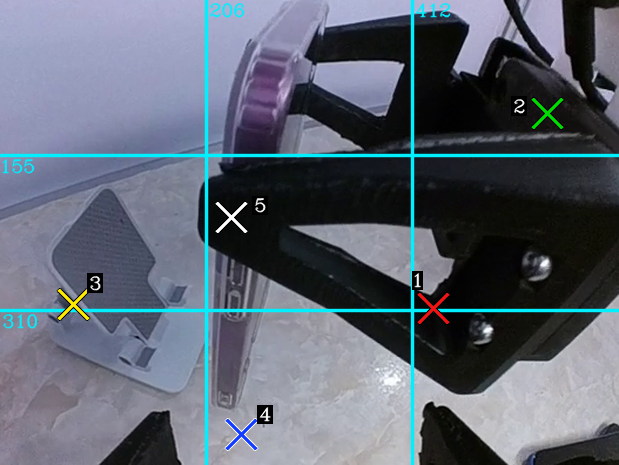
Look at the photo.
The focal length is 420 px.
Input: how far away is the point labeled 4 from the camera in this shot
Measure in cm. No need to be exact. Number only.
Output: 25
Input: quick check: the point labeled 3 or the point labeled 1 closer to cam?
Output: point labeled 1
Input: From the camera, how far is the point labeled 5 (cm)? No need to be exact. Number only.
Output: 8
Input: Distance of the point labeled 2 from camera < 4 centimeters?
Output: No
